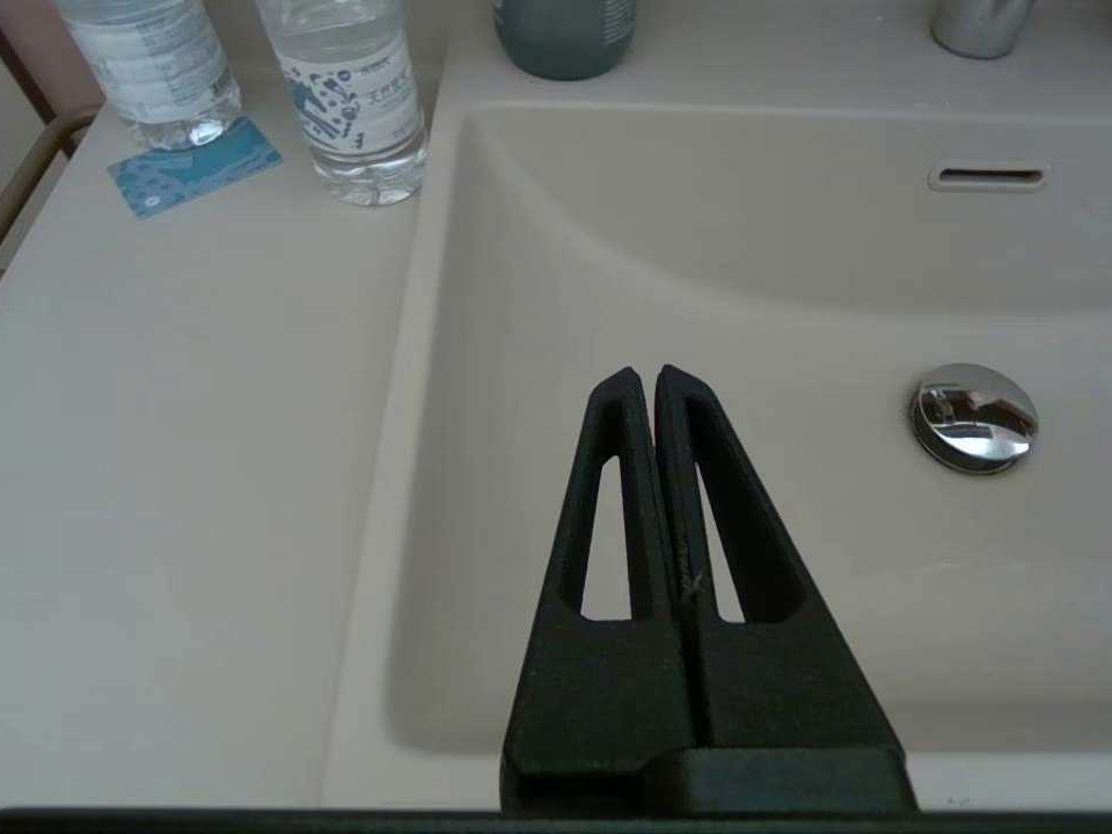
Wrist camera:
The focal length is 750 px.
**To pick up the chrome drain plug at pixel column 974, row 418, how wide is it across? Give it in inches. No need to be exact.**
3 in

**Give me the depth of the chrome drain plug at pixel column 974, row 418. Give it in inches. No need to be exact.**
17 in

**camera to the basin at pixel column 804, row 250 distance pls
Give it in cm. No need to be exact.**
45 cm

